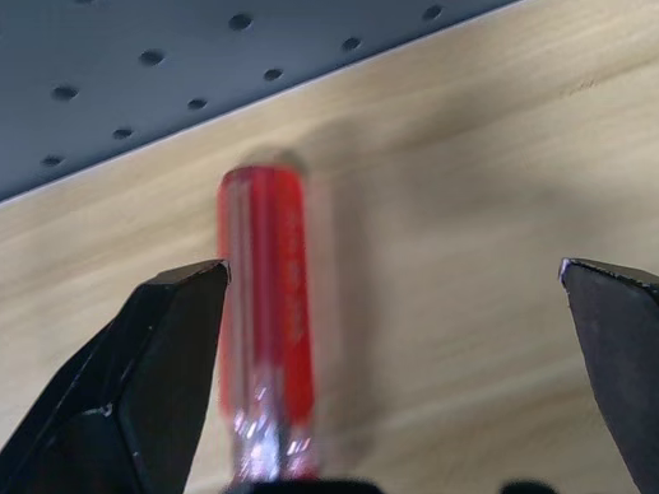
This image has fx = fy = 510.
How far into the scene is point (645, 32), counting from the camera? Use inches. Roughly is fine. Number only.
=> 5
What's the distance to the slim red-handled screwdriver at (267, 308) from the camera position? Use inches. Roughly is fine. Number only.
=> 5
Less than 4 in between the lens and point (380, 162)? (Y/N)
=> N
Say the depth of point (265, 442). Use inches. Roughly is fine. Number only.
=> 5
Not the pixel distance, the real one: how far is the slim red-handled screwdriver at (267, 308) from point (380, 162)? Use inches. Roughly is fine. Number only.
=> 2
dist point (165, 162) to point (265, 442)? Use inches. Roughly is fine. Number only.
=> 4
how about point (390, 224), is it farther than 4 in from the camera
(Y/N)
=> Y
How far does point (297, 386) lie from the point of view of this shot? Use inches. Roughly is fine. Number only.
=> 5
